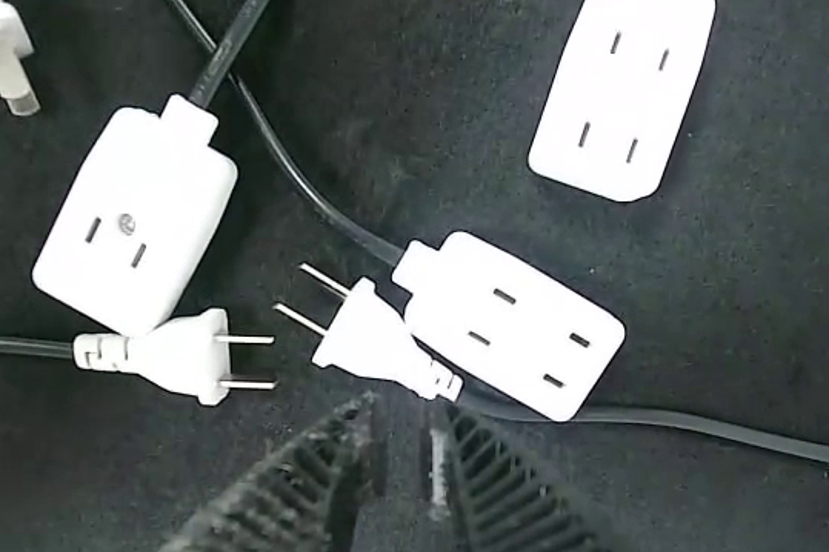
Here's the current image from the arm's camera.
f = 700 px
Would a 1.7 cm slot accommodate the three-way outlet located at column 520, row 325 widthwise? no
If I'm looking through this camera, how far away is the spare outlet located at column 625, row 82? 16.0 cm
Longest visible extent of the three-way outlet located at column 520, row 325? 5.6 cm
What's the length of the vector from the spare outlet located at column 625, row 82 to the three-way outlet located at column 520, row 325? 6.1 cm
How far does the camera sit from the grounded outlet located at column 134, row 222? 16.5 cm
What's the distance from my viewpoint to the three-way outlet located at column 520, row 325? 16.9 cm
